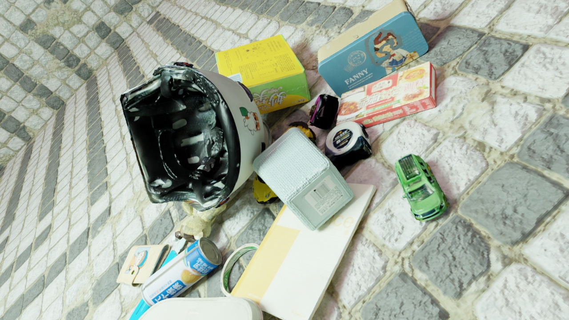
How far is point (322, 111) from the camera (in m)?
0.659
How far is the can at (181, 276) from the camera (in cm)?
66.3
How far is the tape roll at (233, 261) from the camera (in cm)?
60.4
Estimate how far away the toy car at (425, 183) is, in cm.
49.0
